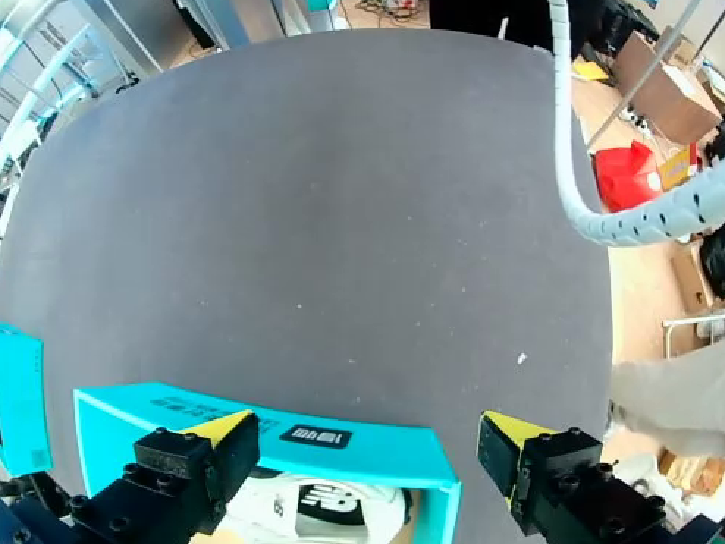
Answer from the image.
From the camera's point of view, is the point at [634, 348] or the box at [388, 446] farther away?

the point at [634, 348]

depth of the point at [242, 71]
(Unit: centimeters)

approx. 45.8 cm

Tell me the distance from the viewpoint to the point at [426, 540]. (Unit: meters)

approx. 0.192 m

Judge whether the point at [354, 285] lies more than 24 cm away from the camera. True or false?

true

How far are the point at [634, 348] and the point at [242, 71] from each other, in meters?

approx. 1.608 m

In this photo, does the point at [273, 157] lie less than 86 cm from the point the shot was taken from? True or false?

true

